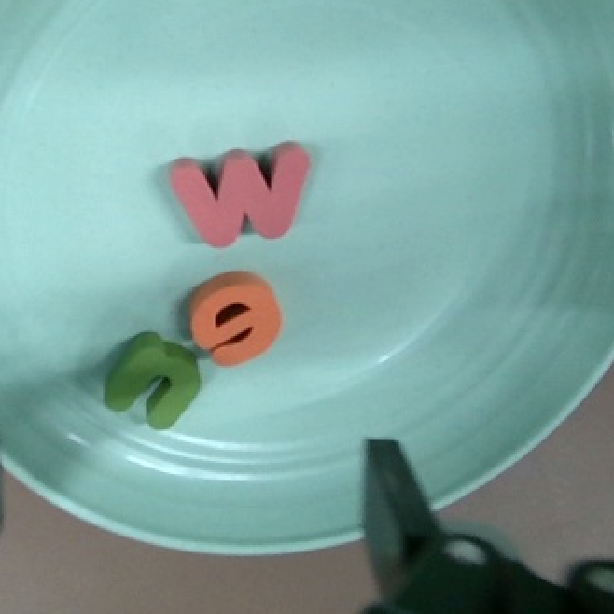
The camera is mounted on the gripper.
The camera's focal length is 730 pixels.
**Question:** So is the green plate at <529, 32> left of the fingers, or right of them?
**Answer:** right

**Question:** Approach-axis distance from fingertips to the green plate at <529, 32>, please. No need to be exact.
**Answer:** 3 centimeters

